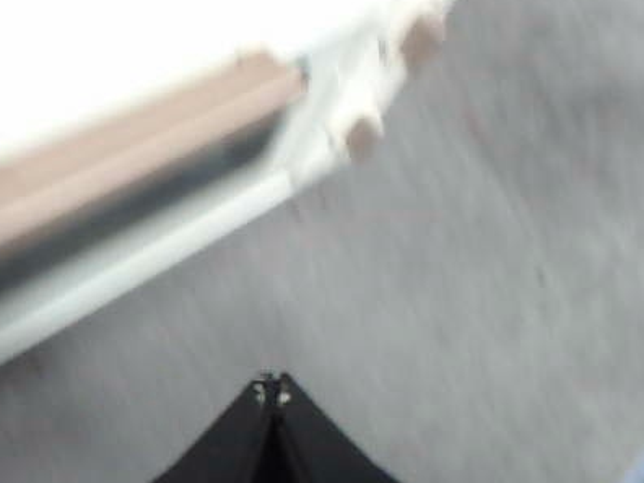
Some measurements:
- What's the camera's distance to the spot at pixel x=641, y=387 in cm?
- 51.5 centimeters.
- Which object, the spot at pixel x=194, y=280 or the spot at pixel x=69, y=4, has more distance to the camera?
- The spot at pixel x=194, y=280 is the more distant one.
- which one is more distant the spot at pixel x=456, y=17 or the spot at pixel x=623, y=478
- The spot at pixel x=456, y=17.
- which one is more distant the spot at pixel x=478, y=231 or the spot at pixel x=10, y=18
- the spot at pixel x=478, y=231
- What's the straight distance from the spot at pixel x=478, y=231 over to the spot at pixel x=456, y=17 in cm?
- That's roughly 21.8 centimeters.
